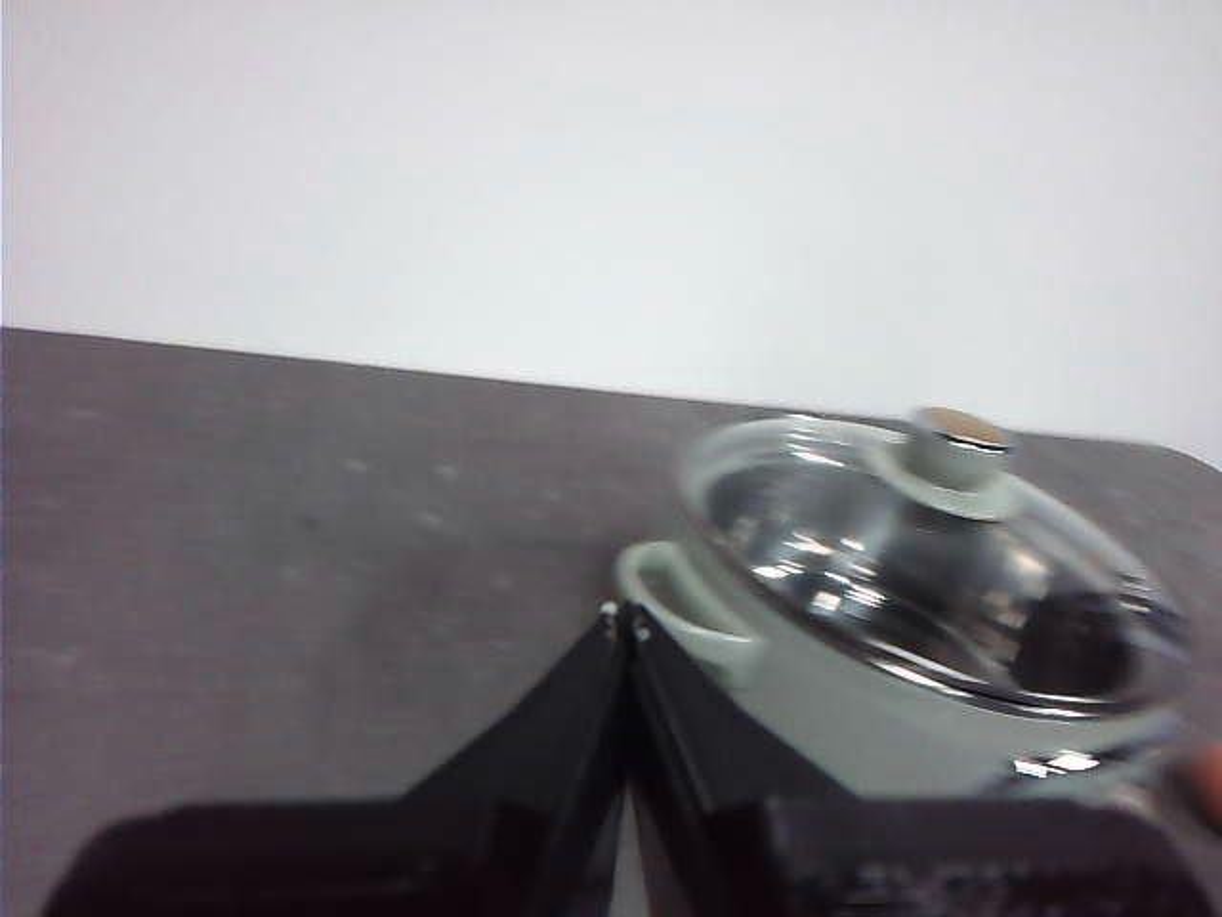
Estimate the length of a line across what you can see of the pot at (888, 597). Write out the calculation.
Physical size ~ 23.9 cm
Opposite edges: (723, 428), (1110, 791)
Size in the image = sqrt((1110 - 723)**2 + (791 - 428)**2) = 531 px
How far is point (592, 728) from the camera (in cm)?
9.4
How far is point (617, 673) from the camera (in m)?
0.108
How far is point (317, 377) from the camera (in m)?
0.771
